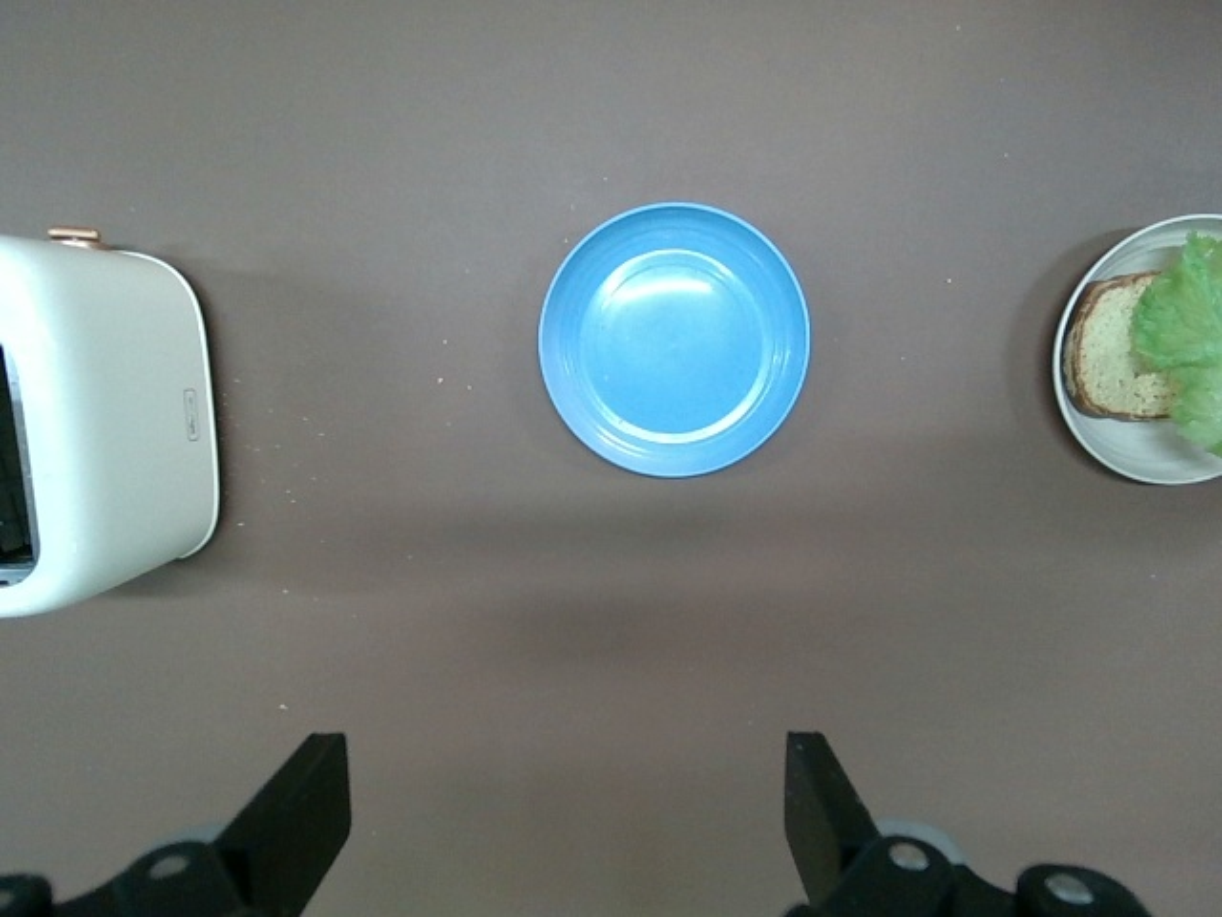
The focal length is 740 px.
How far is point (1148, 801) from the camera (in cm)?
63.3
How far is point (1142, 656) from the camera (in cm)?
61.1
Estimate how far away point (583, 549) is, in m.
0.59
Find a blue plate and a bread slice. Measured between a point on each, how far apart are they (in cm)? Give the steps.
Blue plate: at (676, 323), depth ≈ 55.9 cm
Bread slice: at (1110, 383), depth ≈ 55.4 cm
Gap in the image plane ≈ 33.0 cm
Depth gap = 55.9 − 55.4 = 0.5 cm
Straight-line distance = √(gap in the image plane² + depth gap²) = √(33.0² + 0.5²) = 33.0 cm
